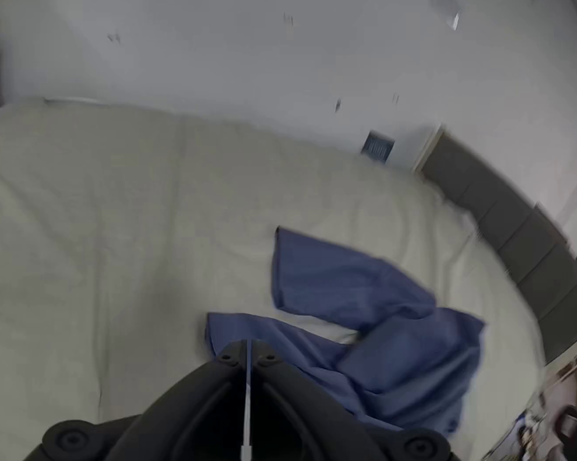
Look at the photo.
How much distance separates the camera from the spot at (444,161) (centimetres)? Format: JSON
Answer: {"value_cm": 108.6}
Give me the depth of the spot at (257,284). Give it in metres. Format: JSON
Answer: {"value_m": 0.334}
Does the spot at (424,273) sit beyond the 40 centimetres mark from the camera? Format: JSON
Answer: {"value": true}
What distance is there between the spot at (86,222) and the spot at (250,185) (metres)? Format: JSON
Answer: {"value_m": 0.326}
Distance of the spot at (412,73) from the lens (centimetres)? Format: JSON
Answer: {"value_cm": 96.4}
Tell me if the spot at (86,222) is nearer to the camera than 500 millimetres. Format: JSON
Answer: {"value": true}
